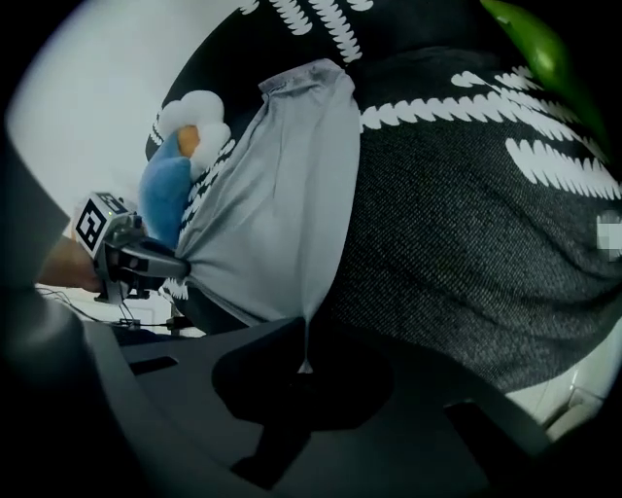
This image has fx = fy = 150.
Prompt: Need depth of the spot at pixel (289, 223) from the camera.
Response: About 133 mm.

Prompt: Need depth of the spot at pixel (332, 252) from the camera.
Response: About 117 mm.

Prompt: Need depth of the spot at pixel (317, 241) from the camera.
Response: About 121 mm.

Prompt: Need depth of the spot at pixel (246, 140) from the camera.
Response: About 203 mm.

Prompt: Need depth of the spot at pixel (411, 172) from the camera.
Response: About 91 mm.

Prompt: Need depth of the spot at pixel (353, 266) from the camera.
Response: About 107 mm.

